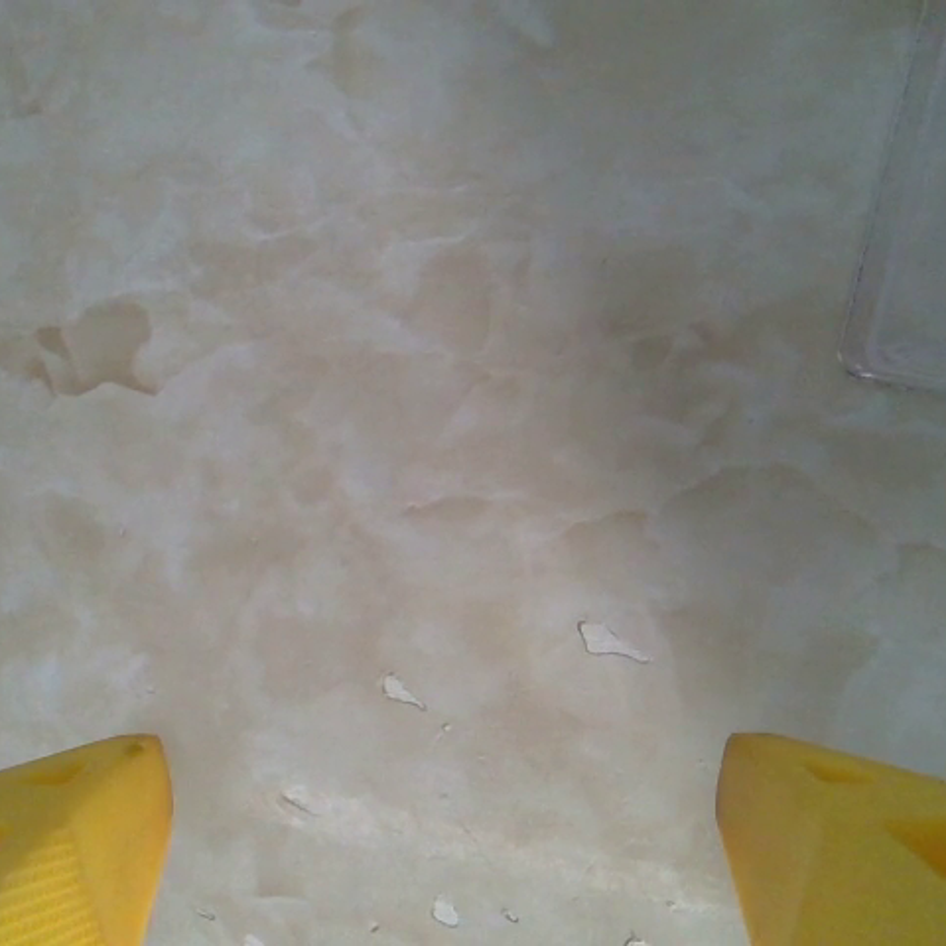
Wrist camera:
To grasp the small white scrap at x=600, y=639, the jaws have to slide right.
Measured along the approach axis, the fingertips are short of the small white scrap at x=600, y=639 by 8 cm.
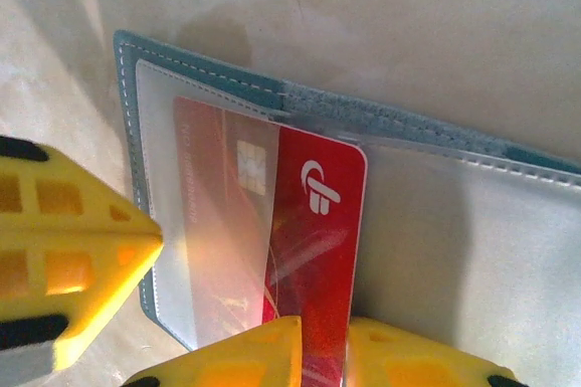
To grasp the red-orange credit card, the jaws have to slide left.
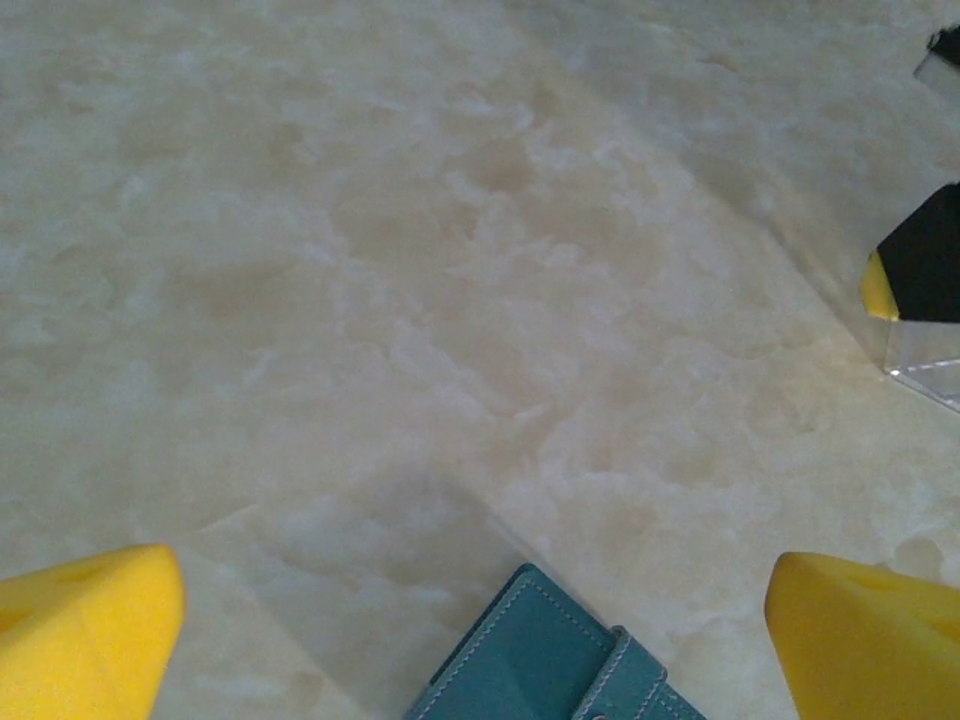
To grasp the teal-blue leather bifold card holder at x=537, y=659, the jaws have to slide right.
